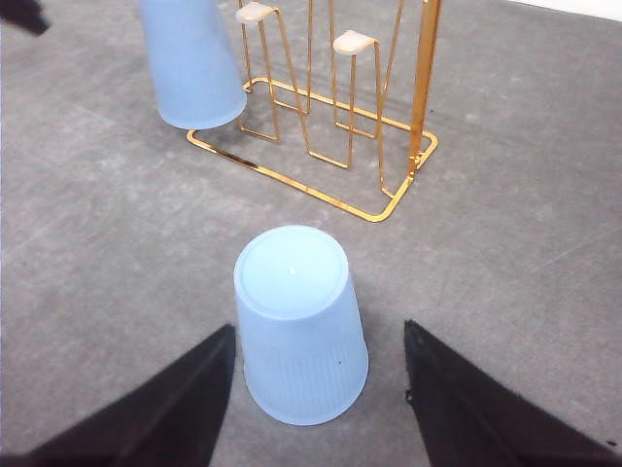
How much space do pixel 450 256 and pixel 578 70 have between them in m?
0.315

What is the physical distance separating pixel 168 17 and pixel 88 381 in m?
0.267

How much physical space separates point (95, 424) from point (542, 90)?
1.712ft

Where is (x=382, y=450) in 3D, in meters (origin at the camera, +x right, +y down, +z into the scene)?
(0.037, 0.129, 0.260)

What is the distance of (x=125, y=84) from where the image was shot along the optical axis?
0.525m

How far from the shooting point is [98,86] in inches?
20.66

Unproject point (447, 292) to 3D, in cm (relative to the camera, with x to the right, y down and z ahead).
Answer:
(9.5, 4.4, 32.6)

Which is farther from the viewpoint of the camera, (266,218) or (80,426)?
(266,218)

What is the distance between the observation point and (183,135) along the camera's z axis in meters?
0.458

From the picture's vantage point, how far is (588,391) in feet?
0.906

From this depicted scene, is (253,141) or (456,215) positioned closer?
(456,215)

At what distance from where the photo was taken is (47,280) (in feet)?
1.146

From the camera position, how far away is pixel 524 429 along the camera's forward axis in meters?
0.074

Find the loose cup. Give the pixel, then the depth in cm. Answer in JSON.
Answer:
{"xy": [296, 322], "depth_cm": 20.3}

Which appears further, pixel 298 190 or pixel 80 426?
pixel 298 190

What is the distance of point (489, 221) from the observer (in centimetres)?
36.6

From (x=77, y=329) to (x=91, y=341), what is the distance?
0.017m

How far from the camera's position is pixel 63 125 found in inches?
18.86
